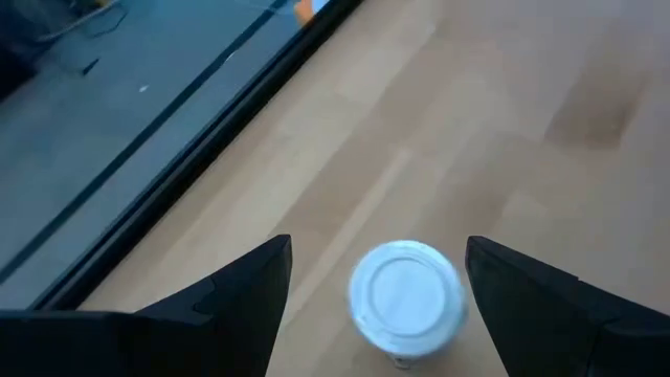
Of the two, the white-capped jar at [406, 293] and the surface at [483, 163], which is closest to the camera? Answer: the white-capped jar at [406, 293]
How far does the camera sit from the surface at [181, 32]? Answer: 204.2 cm
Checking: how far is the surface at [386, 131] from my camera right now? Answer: 30.6 cm
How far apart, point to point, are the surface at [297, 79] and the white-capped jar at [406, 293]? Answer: 28.8 cm
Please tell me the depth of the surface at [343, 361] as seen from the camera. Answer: 22.6 cm
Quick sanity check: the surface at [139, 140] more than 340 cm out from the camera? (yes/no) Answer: no
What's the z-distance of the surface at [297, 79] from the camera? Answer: 36.1 cm
